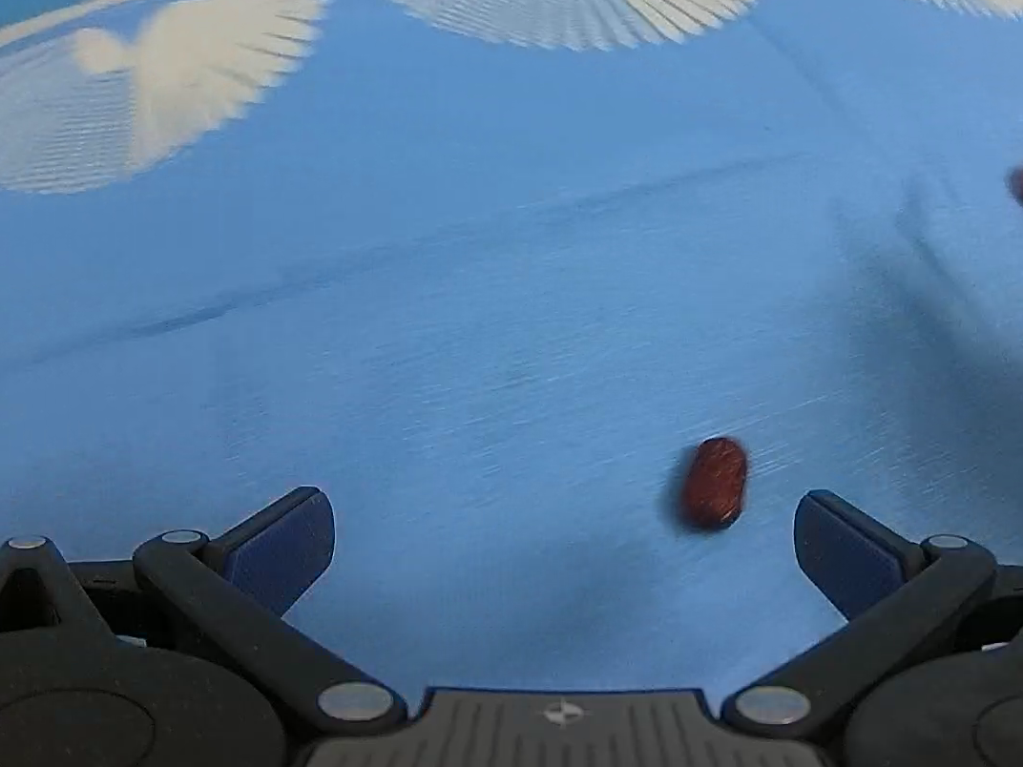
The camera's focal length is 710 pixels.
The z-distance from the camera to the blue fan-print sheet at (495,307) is 0.27m.
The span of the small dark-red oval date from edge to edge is 0.02m.
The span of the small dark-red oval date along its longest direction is 0.03m.
